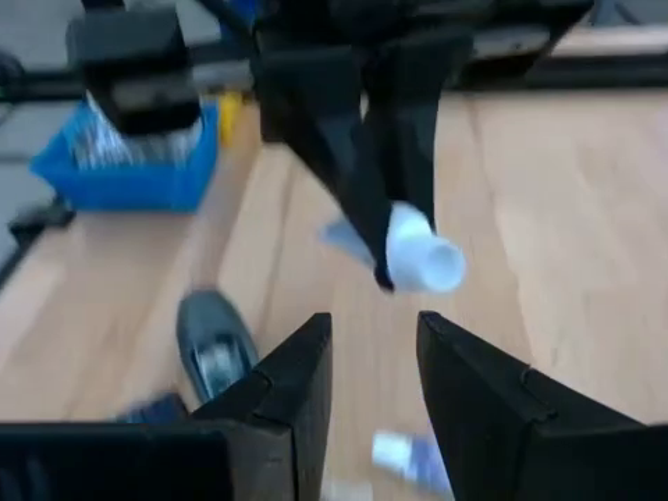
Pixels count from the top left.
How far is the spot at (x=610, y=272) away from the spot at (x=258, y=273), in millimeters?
275 mm

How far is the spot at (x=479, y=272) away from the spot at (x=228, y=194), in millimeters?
244 mm

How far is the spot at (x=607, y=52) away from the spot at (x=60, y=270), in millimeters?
666 mm

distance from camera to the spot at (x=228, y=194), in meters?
0.44 m

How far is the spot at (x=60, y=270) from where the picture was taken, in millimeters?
380 mm

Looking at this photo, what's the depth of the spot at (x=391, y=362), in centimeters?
30 cm

